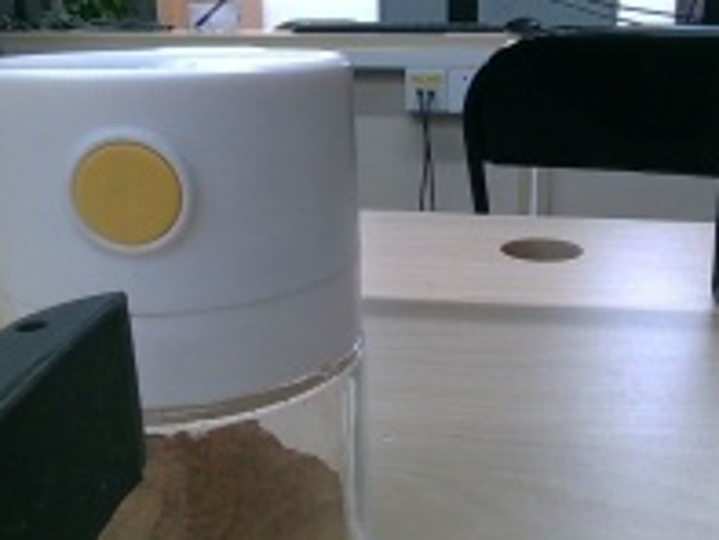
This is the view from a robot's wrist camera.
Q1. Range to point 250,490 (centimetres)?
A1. The depth is 13.0 centimetres.

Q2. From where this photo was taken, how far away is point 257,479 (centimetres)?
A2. 13.0 centimetres, roughly.

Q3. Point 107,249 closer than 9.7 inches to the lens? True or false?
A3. true

